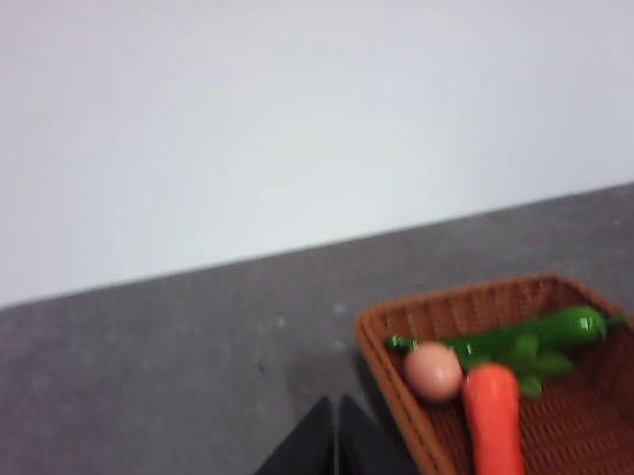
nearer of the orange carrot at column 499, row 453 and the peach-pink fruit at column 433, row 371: The orange carrot.
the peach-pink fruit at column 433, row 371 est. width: 4.3 cm.
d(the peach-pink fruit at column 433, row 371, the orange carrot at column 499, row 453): 8.4 cm.
